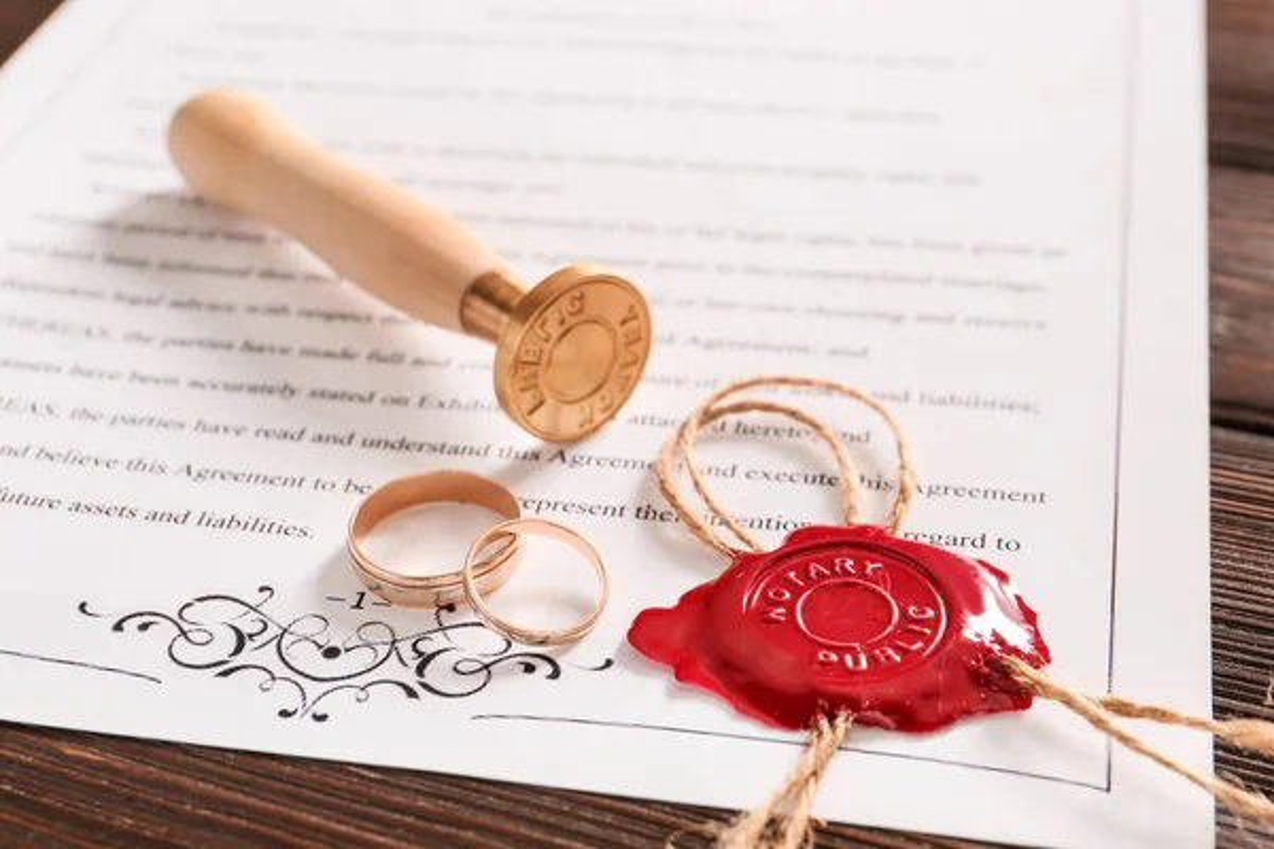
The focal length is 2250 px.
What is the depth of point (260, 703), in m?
0.272
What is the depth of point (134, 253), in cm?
34.8
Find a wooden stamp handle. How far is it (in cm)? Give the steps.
Position in the image: (330, 204)
Opposite edges: (177, 115), (508, 276)
Apparent size = √((508 − 177)² + (276 − 115)²) = 368 px
Real size ≈ 5.3 cm
Depth = focal length × real size / apparent size = 2250 × 5.3 / 368 = 32.4 cm
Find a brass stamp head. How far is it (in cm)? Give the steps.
Position in the image: (572, 353)
Opposite edges: (527, 429), (616, 276)
Apparent size = √((616 − 527)² + (429 − 276)²) = 177 px
Real size ≈ 2.4 cm
Depth = focal length × real size / apparent size = 2250 × 2.4 / 177 = 30.5 cm
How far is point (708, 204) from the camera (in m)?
0.356
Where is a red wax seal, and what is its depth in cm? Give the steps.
Position in the image: (850, 633)
Opposite edges: (633, 629), (1041, 637)
Apparent size = √((1041 − 633)² + (637 − 629)²) = 408 px
Real size ≈ 4.9 cm
Depth = focal length × real size / apparent size = 2250 × 4.9 / 408 = 27.0 cm
